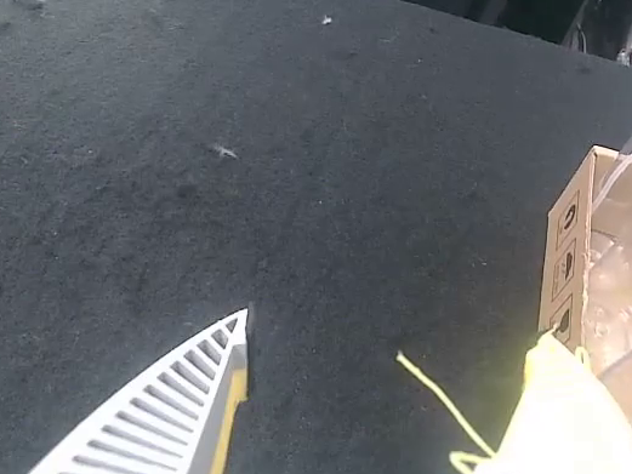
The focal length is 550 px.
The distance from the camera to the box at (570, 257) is 286 millimetres.
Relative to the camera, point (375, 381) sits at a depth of 280 millimetres.
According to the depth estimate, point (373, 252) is 330 millimetres from the camera.
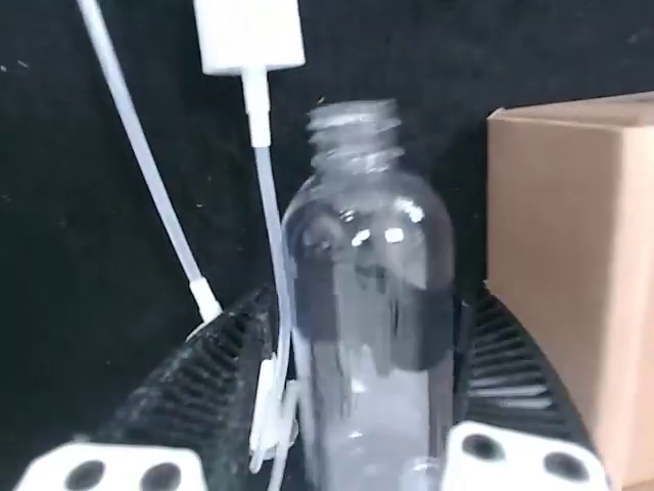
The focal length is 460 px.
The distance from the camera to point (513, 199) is 125 millimetres.
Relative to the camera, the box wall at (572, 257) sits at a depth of 102 millimetres.
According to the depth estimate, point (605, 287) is 93 millimetres from the camera.
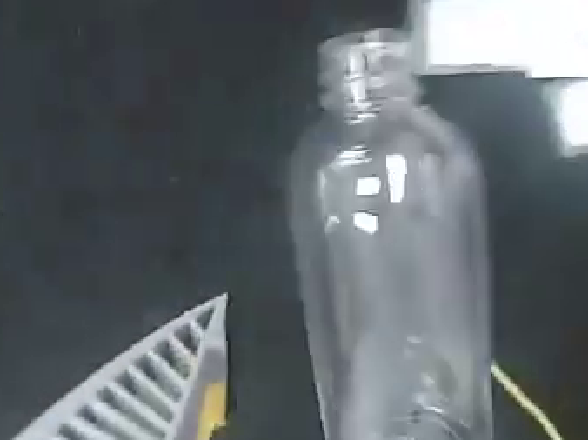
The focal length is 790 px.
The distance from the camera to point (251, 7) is 177 millimetres.
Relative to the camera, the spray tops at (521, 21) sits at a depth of 164 millimetres.
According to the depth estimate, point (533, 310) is 206 millimetres from the camera.
